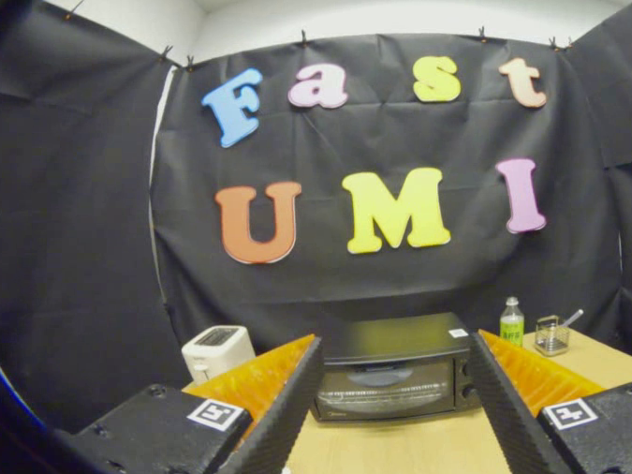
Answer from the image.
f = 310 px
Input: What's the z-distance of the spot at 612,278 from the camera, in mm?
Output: Roughly 749 mm from the viewpoint.
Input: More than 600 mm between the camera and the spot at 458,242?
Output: Yes.
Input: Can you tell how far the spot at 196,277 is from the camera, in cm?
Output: Maybe 103.9 cm.
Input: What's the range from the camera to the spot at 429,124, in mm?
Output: Its depth is about 986 mm.
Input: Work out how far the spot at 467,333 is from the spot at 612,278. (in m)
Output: Around 0.868 m, point to point.
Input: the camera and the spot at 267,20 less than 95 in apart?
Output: Yes.
